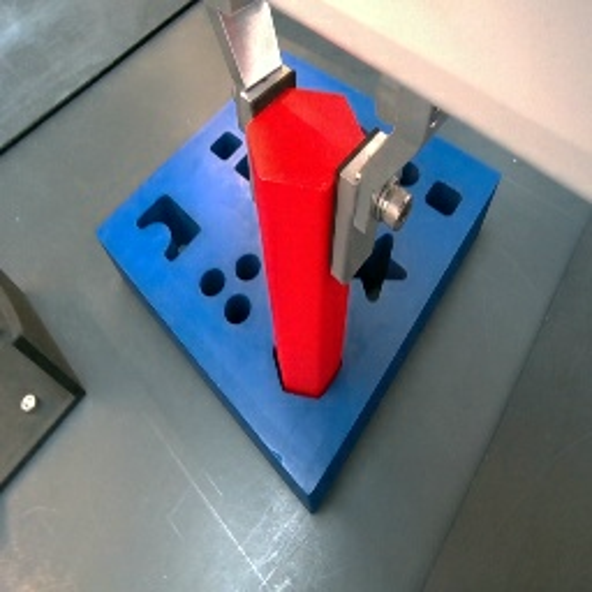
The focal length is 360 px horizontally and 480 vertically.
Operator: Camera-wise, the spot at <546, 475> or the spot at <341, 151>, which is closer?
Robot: spot at <341, 151>
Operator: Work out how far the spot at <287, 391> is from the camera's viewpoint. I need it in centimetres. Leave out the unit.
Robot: 21.5
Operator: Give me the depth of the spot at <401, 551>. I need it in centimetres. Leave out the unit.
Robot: 22.0
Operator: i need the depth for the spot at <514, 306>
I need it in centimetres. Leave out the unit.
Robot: 28.1
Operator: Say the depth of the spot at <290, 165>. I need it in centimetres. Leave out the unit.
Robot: 12.6
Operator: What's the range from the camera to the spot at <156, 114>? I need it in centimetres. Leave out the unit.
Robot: 42.5
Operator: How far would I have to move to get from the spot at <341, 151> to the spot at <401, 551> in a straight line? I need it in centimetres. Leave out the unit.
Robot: 18.9
